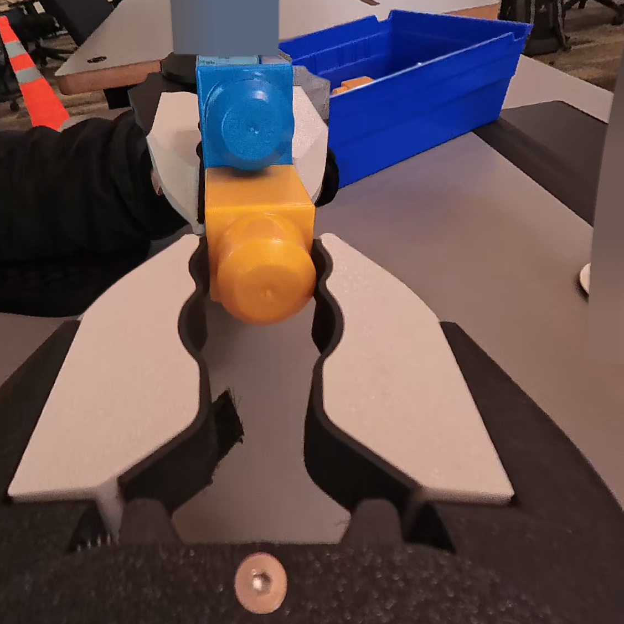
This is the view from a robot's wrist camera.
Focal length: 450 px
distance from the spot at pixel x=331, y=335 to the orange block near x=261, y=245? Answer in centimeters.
3.0
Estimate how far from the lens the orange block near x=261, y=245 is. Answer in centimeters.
11.0
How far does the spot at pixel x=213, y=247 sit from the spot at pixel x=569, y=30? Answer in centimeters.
404.7
